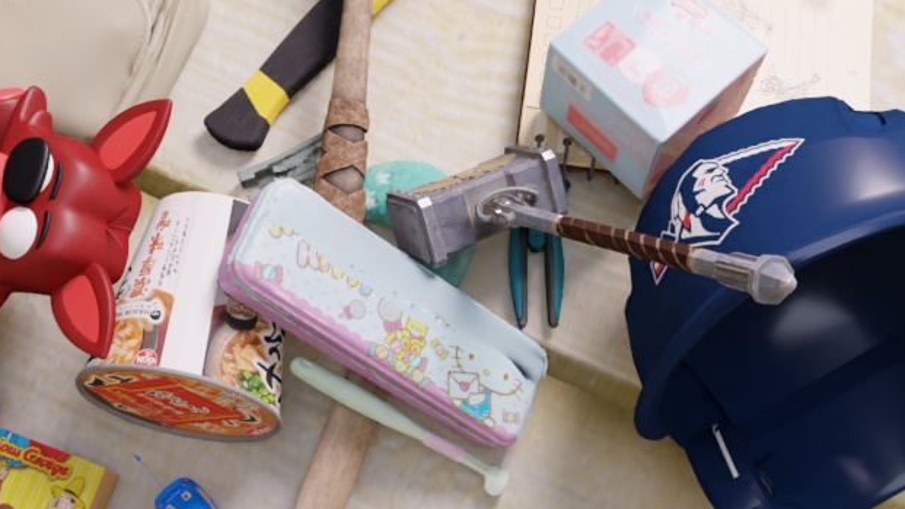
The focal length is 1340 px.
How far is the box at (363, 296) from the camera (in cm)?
79.2
